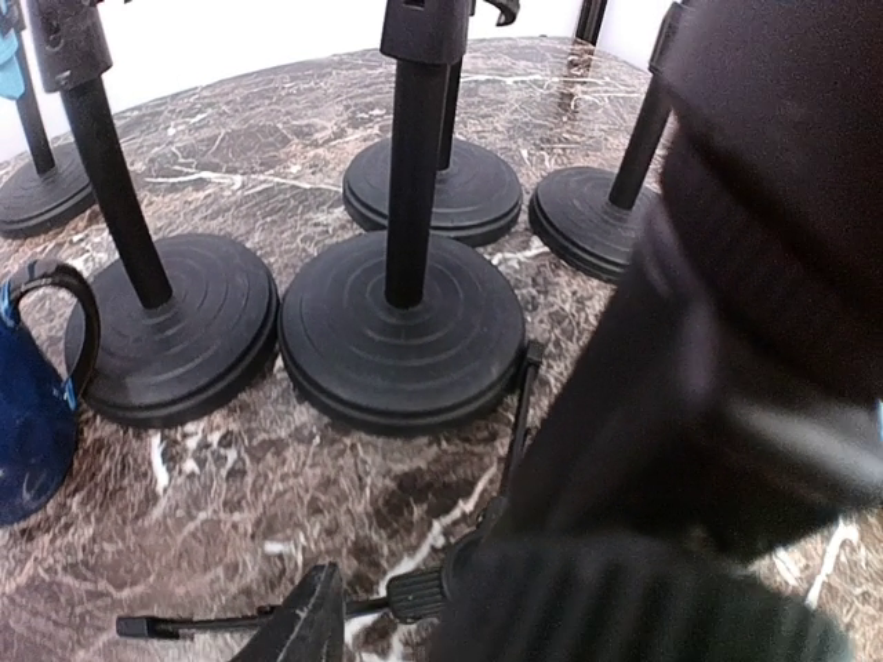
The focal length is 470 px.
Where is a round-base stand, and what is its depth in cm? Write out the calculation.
Pixel: (424, 368)
Endpoints: (280, 327), (524, 344)
Apparent size = √((524 - 280)² + (344 - 327)²) = 245 px
Actual size ≈ 10.4 cm
Distance = focal length · actual size / apparent size = 470 · 10.4 / 245 = 20.0 cm
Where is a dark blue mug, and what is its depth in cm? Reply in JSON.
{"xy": [37, 400], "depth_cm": 13.4}
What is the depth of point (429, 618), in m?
0.140
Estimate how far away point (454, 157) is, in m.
0.285
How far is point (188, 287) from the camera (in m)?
0.199
